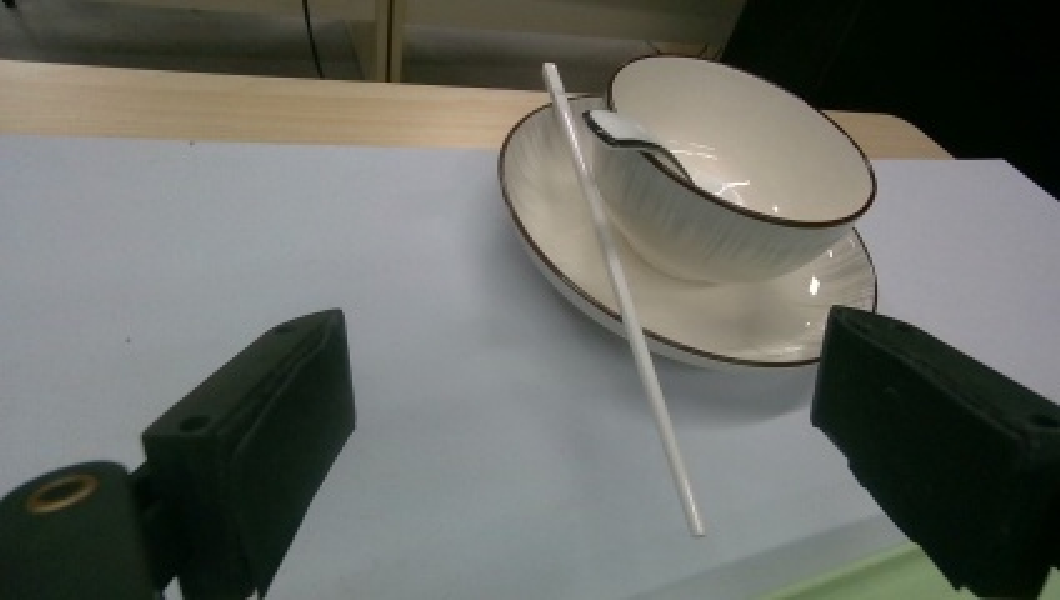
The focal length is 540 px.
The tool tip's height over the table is 8.6 cm.
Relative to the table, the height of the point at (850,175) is 6.9 cm.
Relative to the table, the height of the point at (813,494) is 0.0 cm.
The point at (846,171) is 6.8 cm above the table.
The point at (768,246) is 6.1 cm above the table.
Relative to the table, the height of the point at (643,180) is 6.4 cm.
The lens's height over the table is 17.0 cm.
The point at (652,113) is 5.7 cm above the table.
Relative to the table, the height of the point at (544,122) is 2.7 cm.
